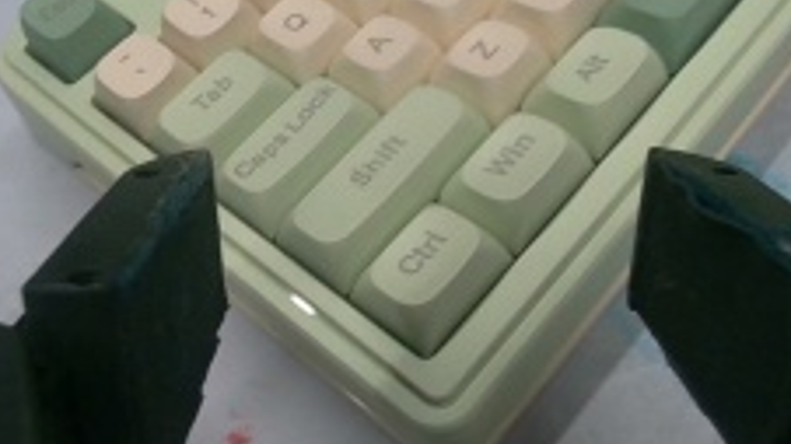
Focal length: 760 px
If a laser pointer's dot moved from the Ctrl key near (432,274) to the green spacebar near (673,1) on a screen displaying this picture, would it travel left or right?
right
To reach the green spacebar near (673,1) from the image centre, should the gripper move towards or away from the image's right edge?
towards
After turning the picture upside down, would the green spacebar near (673,1) end up nearer the bottom edge than the Ctrl key near (432,274)?
yes
